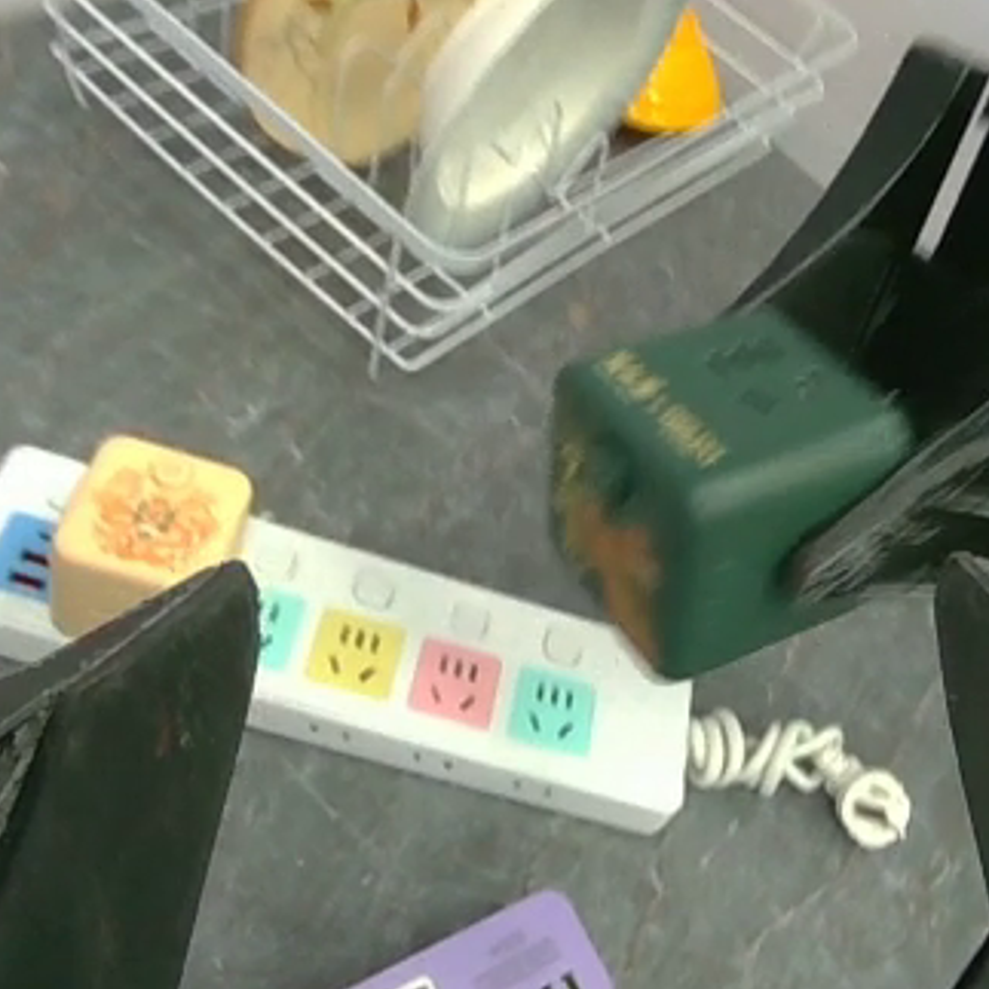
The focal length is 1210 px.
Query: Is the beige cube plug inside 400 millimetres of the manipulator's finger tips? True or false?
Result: true
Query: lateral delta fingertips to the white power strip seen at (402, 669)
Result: left 80 millimetres
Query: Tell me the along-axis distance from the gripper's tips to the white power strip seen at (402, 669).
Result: ~153 millimetres
